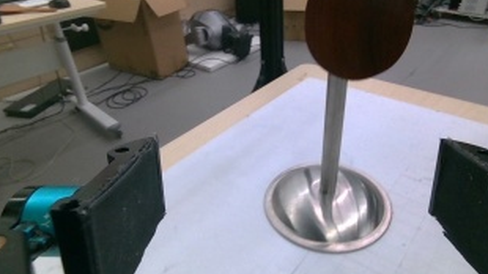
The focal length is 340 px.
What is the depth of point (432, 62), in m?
2.42
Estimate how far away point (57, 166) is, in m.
1.53
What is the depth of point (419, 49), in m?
2.62
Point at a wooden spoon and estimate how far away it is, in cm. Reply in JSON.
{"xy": [361, 3], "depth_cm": 22.6}
